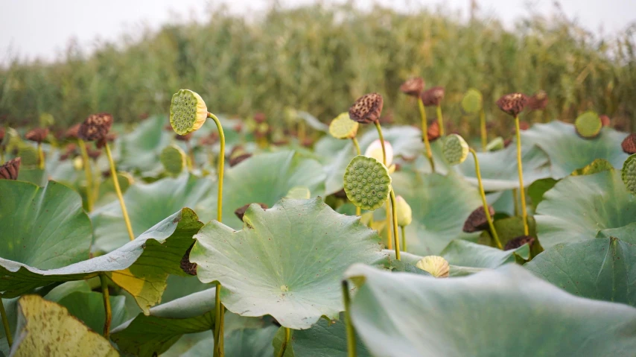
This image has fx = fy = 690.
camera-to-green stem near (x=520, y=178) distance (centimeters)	177
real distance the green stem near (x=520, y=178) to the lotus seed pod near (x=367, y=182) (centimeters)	64
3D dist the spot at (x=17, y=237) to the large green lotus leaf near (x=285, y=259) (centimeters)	61
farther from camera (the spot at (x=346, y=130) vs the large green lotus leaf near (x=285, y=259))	spot at (x=346, y=130)
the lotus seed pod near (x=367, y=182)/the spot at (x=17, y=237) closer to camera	lotus seed pod near (x=367, y=182)
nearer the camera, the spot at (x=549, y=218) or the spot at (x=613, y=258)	spot at (x=613, y=258)
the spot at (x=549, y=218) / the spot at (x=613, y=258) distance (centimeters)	33
